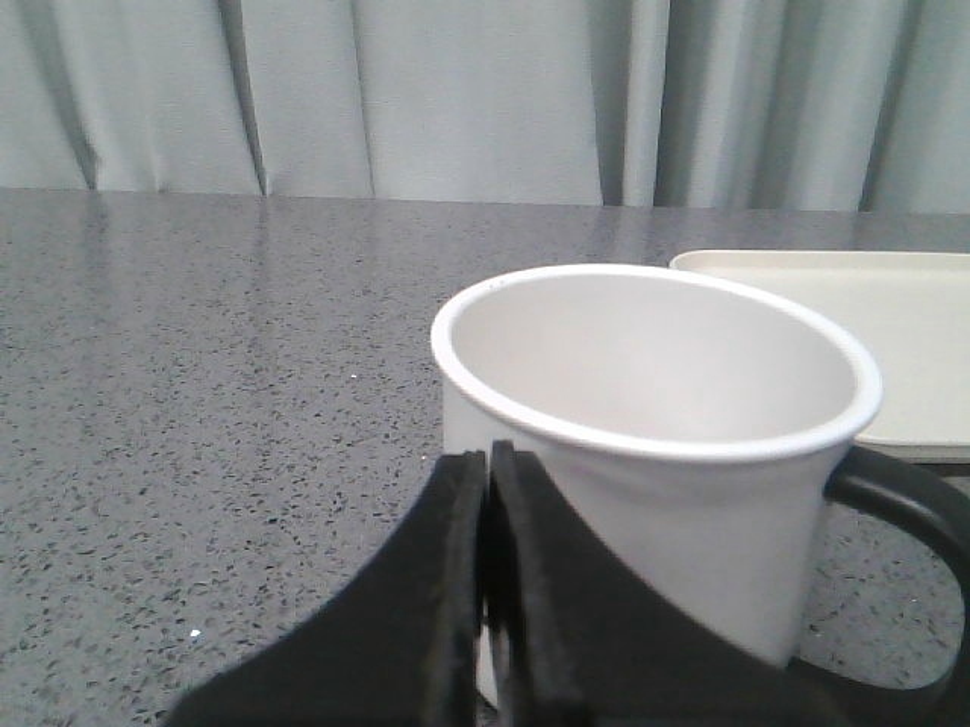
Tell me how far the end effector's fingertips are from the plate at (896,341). about 0.329 metres
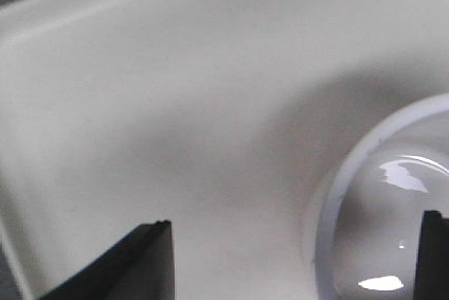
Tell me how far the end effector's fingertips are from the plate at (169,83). about 0.130 metres
